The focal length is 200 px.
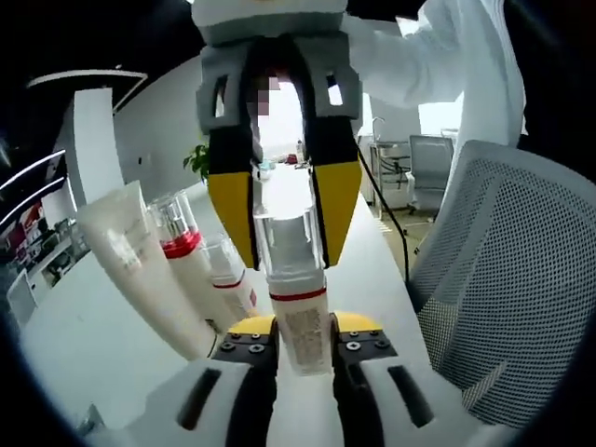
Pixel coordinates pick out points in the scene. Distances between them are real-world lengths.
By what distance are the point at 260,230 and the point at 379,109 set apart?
248.2 cm

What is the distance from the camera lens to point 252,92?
0.083 meters

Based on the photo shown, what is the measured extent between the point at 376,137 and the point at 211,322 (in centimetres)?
241.4

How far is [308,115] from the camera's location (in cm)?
7.7

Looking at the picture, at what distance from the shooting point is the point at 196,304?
15.0 cm

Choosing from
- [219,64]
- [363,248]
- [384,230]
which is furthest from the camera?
[384,230]

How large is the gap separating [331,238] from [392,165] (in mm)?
2185

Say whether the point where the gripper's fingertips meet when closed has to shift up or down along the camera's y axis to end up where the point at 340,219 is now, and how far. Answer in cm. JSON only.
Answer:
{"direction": "up", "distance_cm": 5.2}

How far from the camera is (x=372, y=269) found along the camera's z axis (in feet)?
0.861

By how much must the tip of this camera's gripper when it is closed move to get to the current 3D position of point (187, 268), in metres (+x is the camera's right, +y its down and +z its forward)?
(-0.091, -0.014, 0.015)

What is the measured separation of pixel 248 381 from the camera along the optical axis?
0.048 meters

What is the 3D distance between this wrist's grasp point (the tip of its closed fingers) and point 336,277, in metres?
0.148

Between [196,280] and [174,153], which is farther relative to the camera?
[174,153]

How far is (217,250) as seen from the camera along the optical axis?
148 mm

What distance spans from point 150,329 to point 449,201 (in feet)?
1.379

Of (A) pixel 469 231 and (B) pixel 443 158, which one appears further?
(B) pixel 443 158

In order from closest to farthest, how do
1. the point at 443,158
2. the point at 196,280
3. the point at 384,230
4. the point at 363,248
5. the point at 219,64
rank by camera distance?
the point at 219,64 → the point at 196,280 → the point at 363,248 → the point at 443,158 → the point at 384,230

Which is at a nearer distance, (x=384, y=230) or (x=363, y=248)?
(x=363, y=248)

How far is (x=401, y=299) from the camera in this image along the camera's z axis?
20.1cm

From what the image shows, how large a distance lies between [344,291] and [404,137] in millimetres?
2436

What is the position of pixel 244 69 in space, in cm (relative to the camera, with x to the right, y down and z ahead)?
(-2.9, -7.9, 7.5)

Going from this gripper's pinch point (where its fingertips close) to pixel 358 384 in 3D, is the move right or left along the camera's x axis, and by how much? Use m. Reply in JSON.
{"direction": "right", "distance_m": 0.020}

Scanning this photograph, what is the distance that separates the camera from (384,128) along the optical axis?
201.0 centimetres

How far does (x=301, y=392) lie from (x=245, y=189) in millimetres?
169

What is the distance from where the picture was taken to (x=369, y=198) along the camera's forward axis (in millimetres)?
2346

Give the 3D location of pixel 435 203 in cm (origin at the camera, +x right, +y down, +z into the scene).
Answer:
(107.5, -16.5, 131.2)

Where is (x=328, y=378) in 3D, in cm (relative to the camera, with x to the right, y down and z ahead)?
(2.4, 13.8, 13.5)
